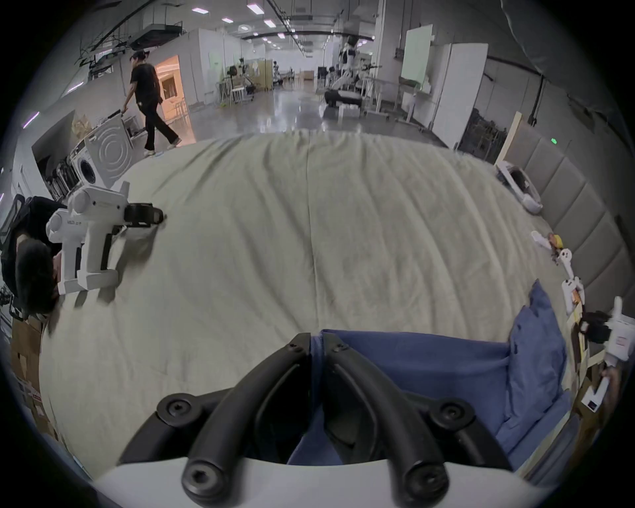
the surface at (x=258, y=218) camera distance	30.6 centimeters
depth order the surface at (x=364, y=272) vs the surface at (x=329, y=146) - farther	the surface at (x=329, y=146)
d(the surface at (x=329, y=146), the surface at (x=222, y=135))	265.9 centimeters
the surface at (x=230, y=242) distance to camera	27.3 centimeters
